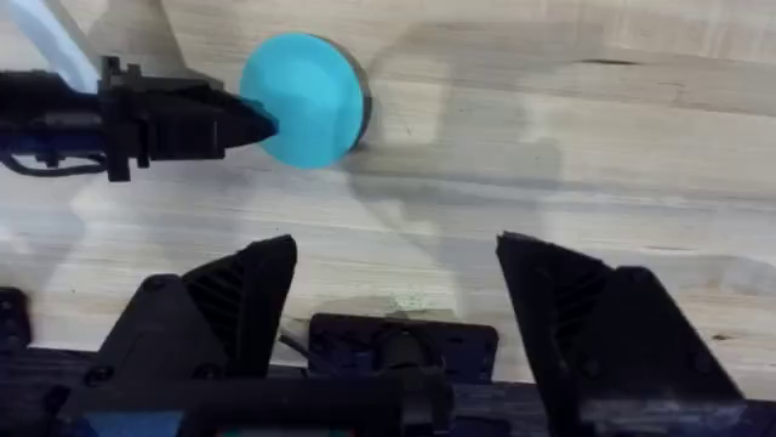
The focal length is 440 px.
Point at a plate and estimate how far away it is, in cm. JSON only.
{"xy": [308, 98], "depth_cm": 39.2}
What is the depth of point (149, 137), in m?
0.309
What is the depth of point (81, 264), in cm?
44.8
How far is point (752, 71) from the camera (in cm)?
39.7
